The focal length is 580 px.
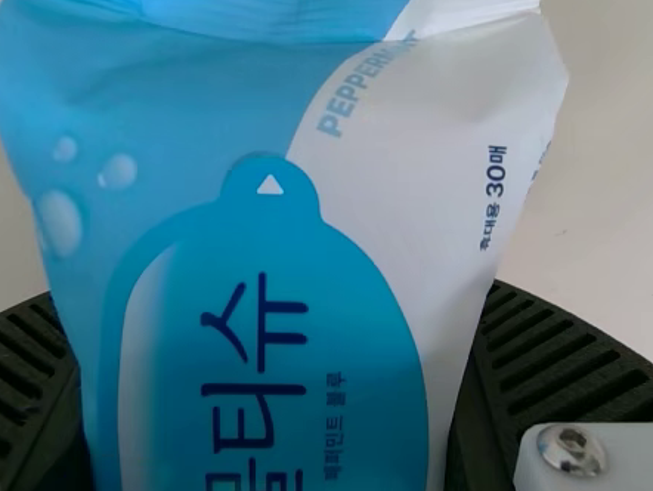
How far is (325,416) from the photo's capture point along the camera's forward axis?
0.081 meters

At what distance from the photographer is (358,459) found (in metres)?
0.083

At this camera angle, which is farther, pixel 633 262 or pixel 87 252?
pixel 633 262

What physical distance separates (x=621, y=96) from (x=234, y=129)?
121 millimetres

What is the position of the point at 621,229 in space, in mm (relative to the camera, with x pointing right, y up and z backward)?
(80, 4, -156)

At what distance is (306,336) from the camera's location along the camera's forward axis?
7.9 centimetres

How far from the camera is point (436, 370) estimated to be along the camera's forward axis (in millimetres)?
83

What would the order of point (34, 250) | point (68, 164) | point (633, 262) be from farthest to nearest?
point (633, 262), point (34, 250), point (68, 164)

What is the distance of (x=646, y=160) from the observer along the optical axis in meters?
0.155

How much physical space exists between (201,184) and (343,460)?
0.044 meters

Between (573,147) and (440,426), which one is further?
(573,147)

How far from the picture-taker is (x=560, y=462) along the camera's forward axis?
0.211 ft

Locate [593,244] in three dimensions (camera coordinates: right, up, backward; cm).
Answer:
(7.2, 0.0, -15.6)

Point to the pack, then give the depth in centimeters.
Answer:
(251, 151), 7.4 centimeters

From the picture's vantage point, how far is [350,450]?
0.083m

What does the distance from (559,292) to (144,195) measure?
0.397 ft

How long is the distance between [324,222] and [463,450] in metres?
0.035

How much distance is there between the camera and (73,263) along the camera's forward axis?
0.249ft
